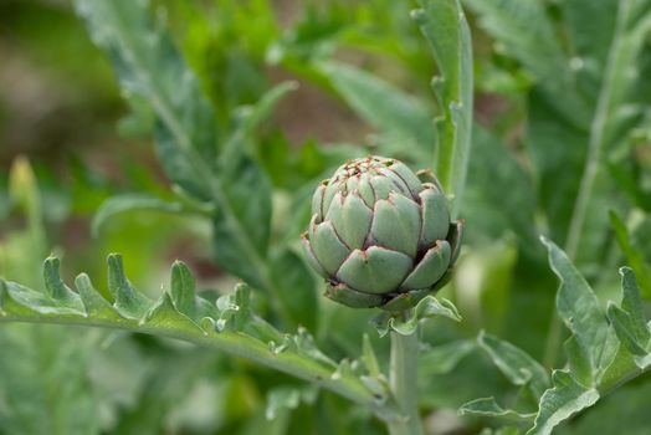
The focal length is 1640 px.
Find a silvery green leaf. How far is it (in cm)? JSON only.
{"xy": [415, 316], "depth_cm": 88.4}
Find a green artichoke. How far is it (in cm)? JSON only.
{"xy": [380, 234], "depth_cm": 86.2}
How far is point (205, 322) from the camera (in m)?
0.895
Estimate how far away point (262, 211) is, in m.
1.163
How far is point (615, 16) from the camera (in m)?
1.205
